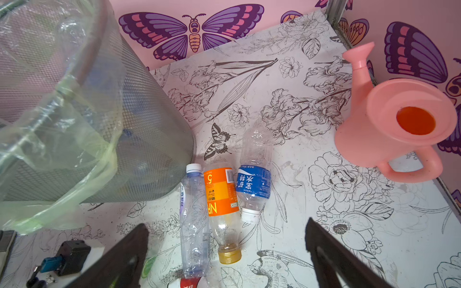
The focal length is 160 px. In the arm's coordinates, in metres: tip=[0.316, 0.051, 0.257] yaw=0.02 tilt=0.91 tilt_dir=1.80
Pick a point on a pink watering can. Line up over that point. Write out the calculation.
Pink watering can: at (399, 119)
Where the gripper would land: (259, 223)
Gap right in the image ≈ 0.206 m
Gap up in the image ≈ 0.125 m
Image right, in the arm's axes = (cos(yaw), sin(yaw)) = (cos(0.02), sin(0.02)) = (1.000, 0.020)
Image up, in the arm's axes = (-sin(yaw), cos(yaw)) = (-0.020, 1.000)
Move = gap right * image right + gap up * image up = 0.206 * (1.000, 0.020) + 0.125 * (-0.020, 1.000) = (0.203, 0.129) m
New position = tip + move = (0.316, 0.051) + (0.203, 0.129) = (0.519, 0.180) m
Length of the move = sqrt(0.203^2 + 0.129^2) = 0.241 m
Already lined up (within 0.02 m)? 0.241 >= 0.02, so no
